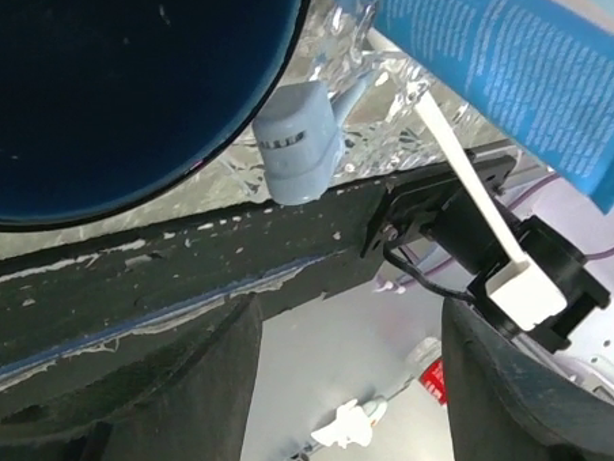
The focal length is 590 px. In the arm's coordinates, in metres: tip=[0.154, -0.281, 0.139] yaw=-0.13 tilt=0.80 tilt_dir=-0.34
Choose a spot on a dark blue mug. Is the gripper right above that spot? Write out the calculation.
Dark blue mug: at (49, 45)
Where the gripper would land: (86, 52)
Error right in the picture: about -0.015 m
Error up in the picture: about 0.036 m
Picture right, in the arm's axes = (cos(yaw), sin(yaw)) = (cos(-0.13), sin(-0.13)) = (0.992, -0.130)
Picture up, in the arm's axes = (-sin(yaw), cos(yaw)) = (0.130, 0.992)
Move = error right * picture right + error up * picture up = -0.015 * (0.992, -0.130) + 0.036 * (0.130, 0.992) = (-0.010, 0.038) m
New position = tip + move = (0.154, -0.281) + (-0.010, 0.038) = (0.144, -0.243) m
Distance to move = sqrt((-0.010)^2 + 0.038^2) = 0.039 m
Lined up (within 0.02 m)? 0.039 >= 0.02, so no
